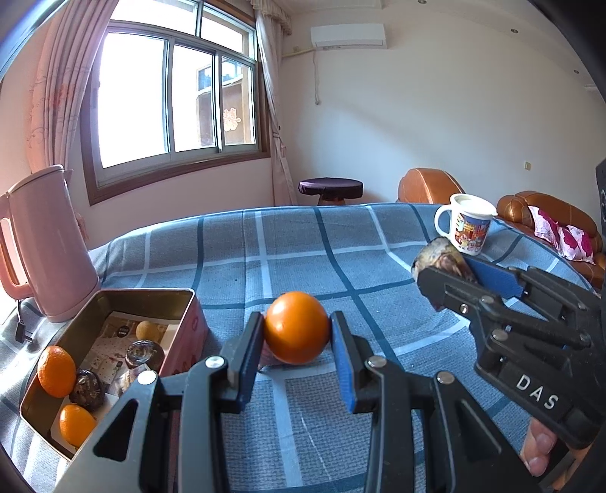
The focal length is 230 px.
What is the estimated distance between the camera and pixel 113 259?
0.335 metres

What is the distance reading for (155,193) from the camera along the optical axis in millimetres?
1075

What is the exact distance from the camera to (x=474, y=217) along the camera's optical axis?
308 millimetres

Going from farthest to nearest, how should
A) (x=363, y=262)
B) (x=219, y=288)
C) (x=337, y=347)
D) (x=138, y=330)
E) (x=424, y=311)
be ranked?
(x=363, y=262) > (x=219, y=288) > (x=424, y=311) > (x=138, y=330) > (x=337, y=347)

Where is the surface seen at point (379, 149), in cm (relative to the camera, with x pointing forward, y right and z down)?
(209.2, 85.5, -113.3)

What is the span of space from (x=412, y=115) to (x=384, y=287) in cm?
236.4

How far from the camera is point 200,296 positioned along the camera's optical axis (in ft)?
0.924

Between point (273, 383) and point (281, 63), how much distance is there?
2.902 m

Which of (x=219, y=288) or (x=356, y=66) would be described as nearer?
(x=219, y=288)

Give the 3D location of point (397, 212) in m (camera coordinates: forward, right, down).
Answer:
(0.413, 0.196, -0.091)

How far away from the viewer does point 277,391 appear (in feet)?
0.527

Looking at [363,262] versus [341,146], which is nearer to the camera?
[363,262]

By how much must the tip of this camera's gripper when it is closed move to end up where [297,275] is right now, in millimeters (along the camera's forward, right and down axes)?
(191, 1, -13)

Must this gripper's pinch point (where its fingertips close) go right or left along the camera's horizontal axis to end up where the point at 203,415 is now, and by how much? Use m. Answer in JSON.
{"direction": "left", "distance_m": 0.026}

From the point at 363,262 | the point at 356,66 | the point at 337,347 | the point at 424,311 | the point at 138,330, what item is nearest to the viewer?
the point at 337,347

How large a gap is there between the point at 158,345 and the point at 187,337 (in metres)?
0.036

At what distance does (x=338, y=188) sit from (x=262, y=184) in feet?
2.450

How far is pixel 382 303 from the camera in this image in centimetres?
25.7

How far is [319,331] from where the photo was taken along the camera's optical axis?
0.348 feet

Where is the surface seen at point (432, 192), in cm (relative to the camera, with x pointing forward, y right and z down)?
(110.7, 76.9, -37.8)

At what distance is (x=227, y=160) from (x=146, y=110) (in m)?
0.772

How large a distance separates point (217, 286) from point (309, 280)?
12.6 centimetres

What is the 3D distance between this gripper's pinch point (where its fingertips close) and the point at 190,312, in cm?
11.2

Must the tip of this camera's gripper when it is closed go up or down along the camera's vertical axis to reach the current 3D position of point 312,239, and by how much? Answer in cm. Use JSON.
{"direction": "up", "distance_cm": 6.8}

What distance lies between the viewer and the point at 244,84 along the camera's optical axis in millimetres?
1732

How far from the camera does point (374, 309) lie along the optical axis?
0.250 meters

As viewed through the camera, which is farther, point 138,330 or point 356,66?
point 356,66
